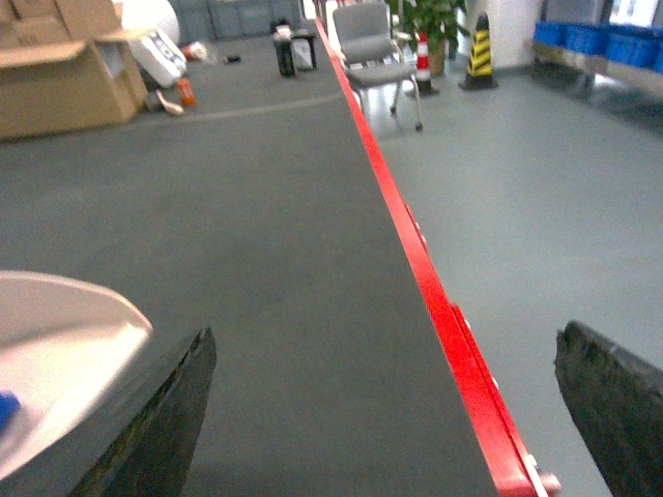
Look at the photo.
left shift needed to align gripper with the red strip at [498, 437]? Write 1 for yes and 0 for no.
0
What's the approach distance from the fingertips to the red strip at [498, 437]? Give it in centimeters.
17.4 cm
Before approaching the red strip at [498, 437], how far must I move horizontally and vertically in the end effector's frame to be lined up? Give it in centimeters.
right 13.6 cm, down 27.0 cm
